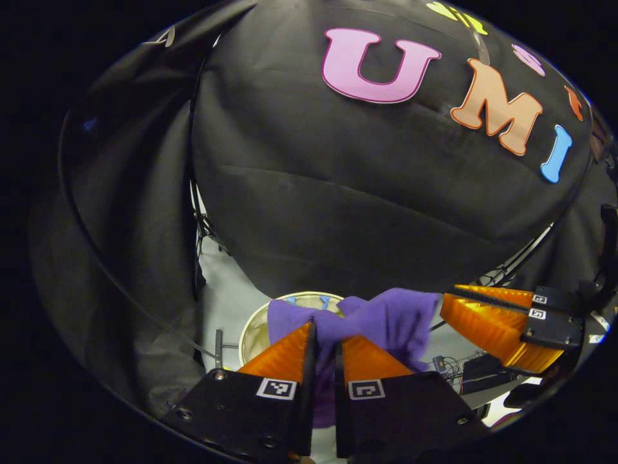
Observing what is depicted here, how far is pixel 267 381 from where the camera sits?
0.065 meters

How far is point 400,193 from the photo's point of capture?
1.631ft

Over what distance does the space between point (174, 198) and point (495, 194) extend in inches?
37.52

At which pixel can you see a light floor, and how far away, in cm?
[226,290], 94.6 cm

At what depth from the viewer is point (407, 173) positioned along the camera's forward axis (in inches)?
17.99

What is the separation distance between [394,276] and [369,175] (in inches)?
18.05

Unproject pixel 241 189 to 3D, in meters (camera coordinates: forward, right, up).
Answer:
(0.554, -0.195, 0.136)

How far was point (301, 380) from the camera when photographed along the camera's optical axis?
0.072m

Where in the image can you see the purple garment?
(390, 319)

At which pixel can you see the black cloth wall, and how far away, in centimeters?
(368, 212), 55.3 centimeters

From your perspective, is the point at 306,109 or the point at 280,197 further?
the point at 280,197

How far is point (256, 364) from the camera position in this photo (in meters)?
0.087

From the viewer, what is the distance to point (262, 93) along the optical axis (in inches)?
15.01

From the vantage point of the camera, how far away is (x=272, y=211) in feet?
1.939

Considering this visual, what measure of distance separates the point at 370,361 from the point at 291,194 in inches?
19.83

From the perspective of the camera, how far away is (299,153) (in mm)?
469

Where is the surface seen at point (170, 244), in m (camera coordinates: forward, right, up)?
(0.532, -0.431, -0.041)

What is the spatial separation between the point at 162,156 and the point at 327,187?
46.9cm

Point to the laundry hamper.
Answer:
(252, 328)

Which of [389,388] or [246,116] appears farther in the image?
[246,116]
